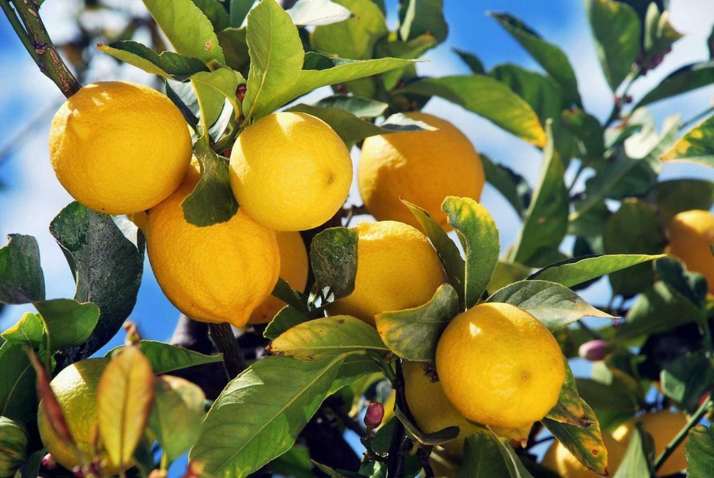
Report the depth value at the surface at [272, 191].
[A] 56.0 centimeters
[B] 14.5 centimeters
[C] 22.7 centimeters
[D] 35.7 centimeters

[A] 56.0 centimeters

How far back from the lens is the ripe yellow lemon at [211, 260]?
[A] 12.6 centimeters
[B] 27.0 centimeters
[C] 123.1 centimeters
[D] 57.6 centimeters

[D] 57.6 centimeters

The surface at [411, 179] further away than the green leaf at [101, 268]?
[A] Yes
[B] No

[A] Yes

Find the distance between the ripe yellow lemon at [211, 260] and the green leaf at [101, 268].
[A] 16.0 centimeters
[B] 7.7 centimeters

[B] 7.7 centimeters

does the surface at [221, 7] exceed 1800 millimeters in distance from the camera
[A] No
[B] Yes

[A] No

